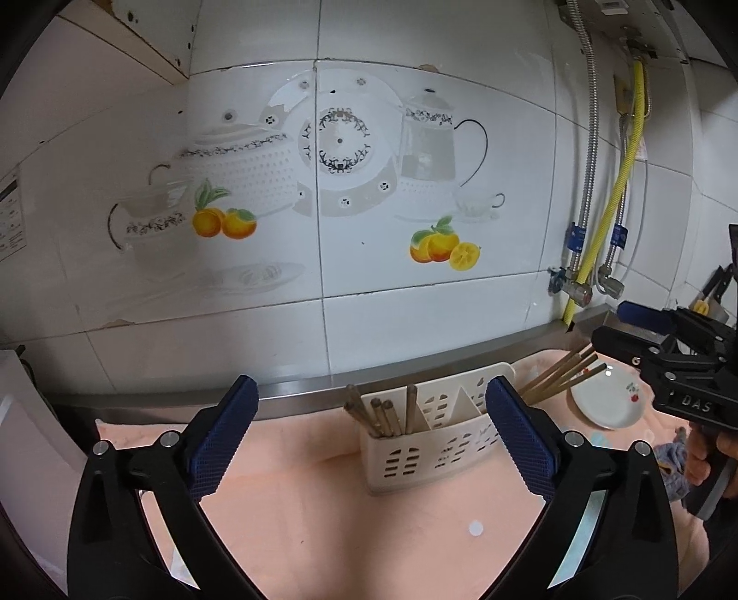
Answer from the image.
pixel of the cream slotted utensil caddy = <434, 443>
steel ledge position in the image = <415, 369>
